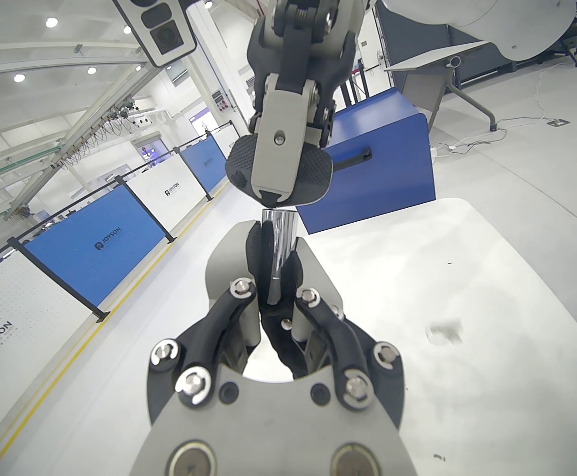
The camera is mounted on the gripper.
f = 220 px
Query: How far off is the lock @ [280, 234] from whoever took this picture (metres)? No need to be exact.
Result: 0.11 m
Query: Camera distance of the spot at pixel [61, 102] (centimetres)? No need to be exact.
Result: 382 cm
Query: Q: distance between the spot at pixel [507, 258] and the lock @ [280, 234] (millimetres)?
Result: 462 mm
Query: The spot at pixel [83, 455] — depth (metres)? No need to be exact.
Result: 1.08 m
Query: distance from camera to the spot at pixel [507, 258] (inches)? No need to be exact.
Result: 14 in
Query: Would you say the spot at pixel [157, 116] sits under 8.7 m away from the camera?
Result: yes
